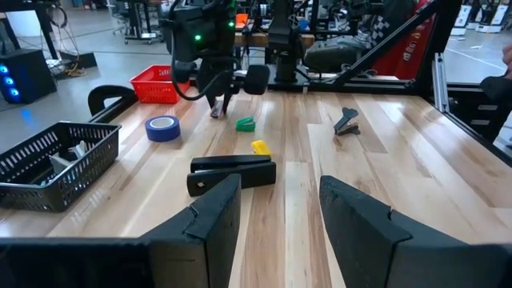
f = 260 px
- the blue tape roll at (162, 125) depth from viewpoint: 47.6 cm.
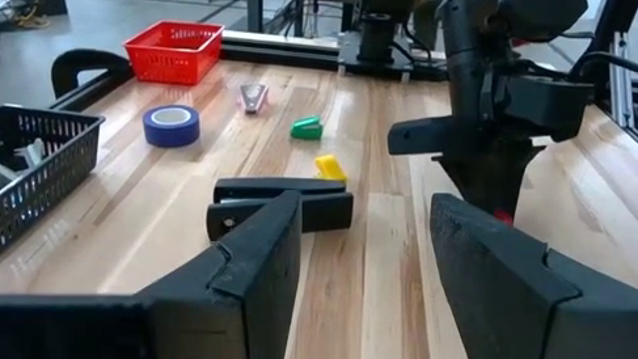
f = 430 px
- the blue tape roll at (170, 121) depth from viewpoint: 47.6 cm.
